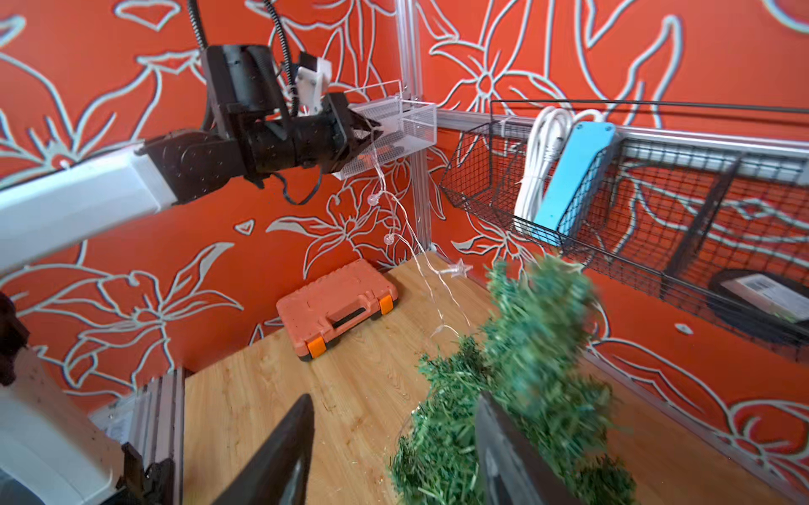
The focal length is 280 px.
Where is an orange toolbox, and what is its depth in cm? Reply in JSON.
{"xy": [352, 293], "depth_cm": 72.3}
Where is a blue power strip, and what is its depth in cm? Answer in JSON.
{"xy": [591, 135], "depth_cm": 37.7}
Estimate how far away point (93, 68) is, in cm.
43.3
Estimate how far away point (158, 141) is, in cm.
27.8
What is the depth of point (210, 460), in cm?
50.0
